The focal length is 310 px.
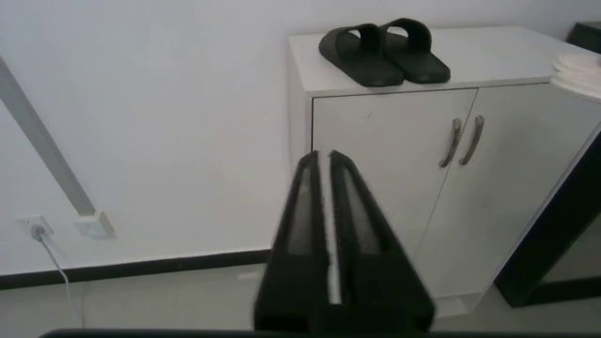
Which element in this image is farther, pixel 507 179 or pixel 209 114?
pixel 209 114

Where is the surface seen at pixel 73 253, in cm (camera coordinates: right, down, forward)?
(-54.8, 20.1, 74.4)

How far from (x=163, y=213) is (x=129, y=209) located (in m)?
0.073

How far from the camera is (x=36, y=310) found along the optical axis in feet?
2.480

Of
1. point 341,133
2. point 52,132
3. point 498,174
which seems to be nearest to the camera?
point 341,133

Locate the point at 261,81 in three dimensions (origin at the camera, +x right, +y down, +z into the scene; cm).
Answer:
(-6.4, -16.2, 54.6)

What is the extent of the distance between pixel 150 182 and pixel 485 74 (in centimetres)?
62.0

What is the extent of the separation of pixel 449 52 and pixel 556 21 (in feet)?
1.082

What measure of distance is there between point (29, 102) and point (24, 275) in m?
0.505

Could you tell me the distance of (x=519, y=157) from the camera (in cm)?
43.0

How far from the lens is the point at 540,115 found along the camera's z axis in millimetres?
390

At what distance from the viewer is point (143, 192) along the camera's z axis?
25.87 inches

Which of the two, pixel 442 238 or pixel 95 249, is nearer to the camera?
pixel 442 238

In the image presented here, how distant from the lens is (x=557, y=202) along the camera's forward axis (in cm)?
55.8

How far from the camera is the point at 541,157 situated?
43.5 cm

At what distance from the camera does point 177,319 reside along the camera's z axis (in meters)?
0.744

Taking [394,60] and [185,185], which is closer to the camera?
[394,60]

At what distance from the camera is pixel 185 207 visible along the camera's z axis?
27.50 inches

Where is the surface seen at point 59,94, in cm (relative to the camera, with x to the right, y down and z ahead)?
(-40.4, -13.2, 51.6)

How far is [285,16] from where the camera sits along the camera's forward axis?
491mm

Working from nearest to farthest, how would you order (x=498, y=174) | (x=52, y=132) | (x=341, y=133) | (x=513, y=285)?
(x=341, y=133) < (x=498, y=174) < (x=52, y=132) < (x=513, y=285)

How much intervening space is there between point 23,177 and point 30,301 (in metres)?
0.382

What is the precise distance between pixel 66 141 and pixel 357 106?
54.7 cm
